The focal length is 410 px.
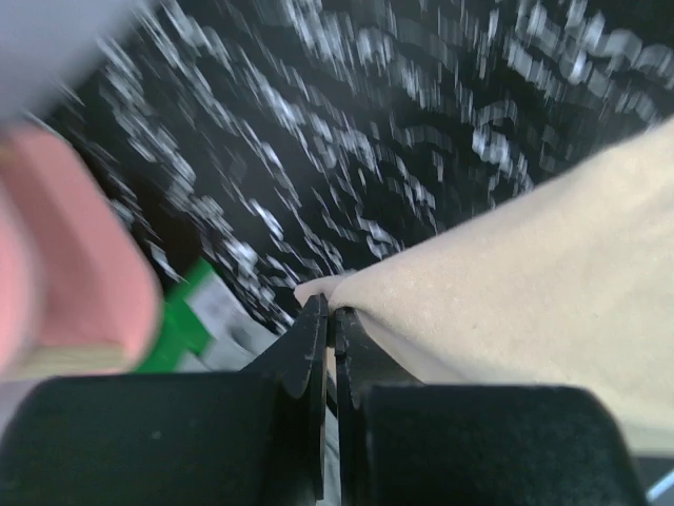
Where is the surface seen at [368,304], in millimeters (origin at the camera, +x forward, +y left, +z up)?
(153, -11, -18)

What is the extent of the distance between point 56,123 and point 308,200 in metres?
0.422

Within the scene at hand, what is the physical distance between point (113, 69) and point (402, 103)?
0.435 metres

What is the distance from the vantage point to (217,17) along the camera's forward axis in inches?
22.56

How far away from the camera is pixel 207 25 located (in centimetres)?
57.4

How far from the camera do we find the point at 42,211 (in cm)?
55.1

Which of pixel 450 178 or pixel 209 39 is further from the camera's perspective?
pixel 209 39

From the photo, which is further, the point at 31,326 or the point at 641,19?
the point at 641,19

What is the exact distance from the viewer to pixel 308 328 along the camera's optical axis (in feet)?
0.368

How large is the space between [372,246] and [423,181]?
9.5 cm

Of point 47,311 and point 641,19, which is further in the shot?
point 47,311

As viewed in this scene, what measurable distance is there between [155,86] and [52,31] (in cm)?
15.2

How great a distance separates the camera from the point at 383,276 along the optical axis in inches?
6.06

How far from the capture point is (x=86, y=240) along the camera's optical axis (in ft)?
1.732

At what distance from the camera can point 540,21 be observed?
18.50 inches

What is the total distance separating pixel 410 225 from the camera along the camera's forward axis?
0.468 meters

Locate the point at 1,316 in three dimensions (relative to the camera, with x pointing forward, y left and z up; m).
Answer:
(0.333, 0.277, -0.049)
